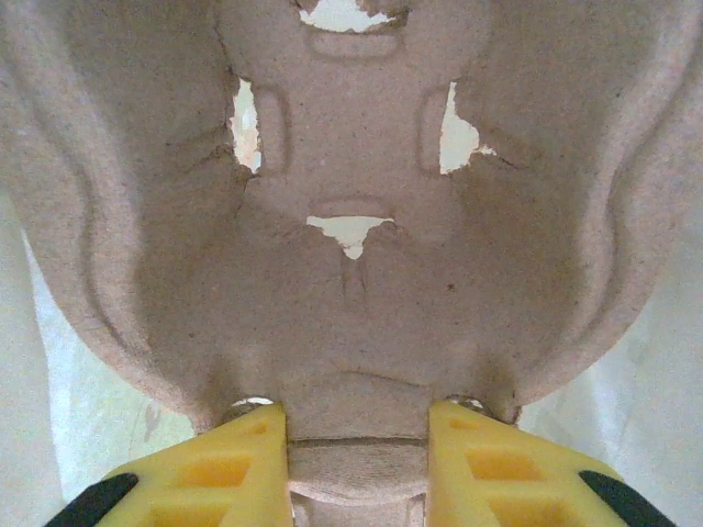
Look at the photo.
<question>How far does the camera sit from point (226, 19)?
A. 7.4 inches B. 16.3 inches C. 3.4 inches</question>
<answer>C</answer>
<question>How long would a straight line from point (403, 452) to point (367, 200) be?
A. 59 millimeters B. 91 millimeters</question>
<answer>A</answer>
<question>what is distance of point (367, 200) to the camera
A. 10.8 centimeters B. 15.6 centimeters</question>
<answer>A</answer>
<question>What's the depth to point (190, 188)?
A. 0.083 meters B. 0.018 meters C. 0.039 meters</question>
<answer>A</answer>
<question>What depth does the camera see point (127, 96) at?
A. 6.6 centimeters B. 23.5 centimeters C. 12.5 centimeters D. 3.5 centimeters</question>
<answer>A</answer>
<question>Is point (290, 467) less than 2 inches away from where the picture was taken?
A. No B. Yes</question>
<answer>A</answer>
